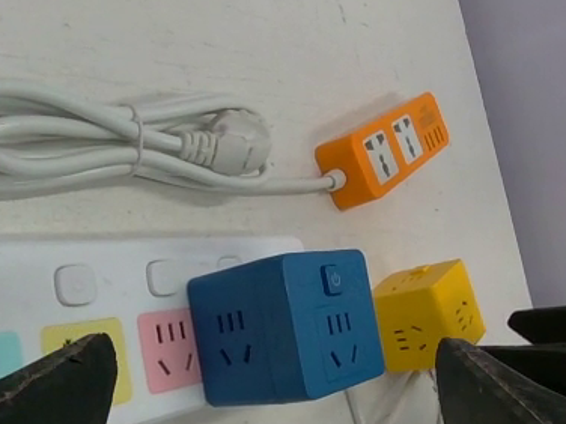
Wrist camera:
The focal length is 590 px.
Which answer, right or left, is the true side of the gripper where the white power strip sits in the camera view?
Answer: left
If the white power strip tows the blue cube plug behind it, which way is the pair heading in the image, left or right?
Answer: left
